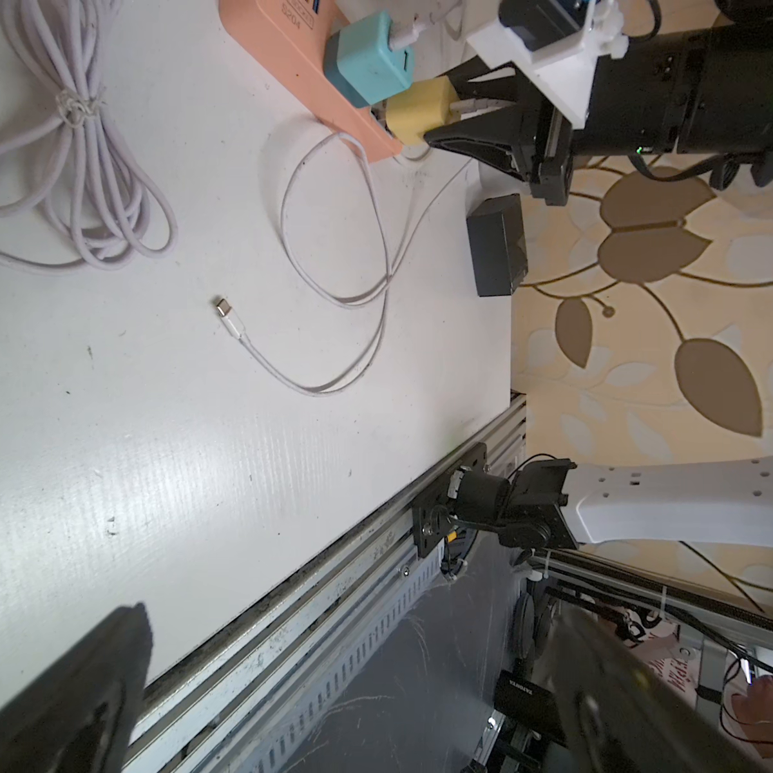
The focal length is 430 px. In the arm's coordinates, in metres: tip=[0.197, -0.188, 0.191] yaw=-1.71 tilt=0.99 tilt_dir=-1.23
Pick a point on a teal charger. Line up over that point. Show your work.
Teal charger: at (367, 71)
Going straight down, the gripper lands at: (45, 485)
Error right in the image ≈ 0.163 m
Error up in the image ≈ 0.222 m
Image right, in the arm's axes = (cos(yaw), sin(yaw)) = (cos(-1.71), sin(-1.71)) = (-0.139, -0.990)
Image up, in the arm's axes = (-sin(yaw), cos(yaw)) = (0.990, -0.139)
Move = error right × image right + error up × image up = 0.163 × (-0.139, -0.990) + 0.222 × (0.990, -0.139) = (0.197, -0.192) m
New position = tip + move = (0.197, -0.188) + (0.197, -0.192) = (0.394, -0.380) m
Length of the move = √(0.197² + (-0.192)²) = 0.275 m
Lined up before the move (within 0.02 m)? 0.275 ≥ 0.02, so no
